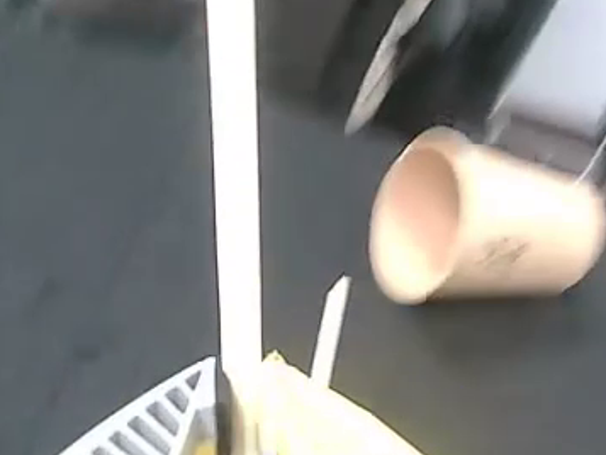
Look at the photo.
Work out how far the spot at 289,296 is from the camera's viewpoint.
13.8 in
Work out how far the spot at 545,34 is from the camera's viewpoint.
58.0 in
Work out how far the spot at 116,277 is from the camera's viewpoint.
13.1 in
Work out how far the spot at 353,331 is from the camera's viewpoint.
13.6 in
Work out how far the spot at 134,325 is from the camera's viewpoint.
12.6 in
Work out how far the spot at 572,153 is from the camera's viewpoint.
58.0 in
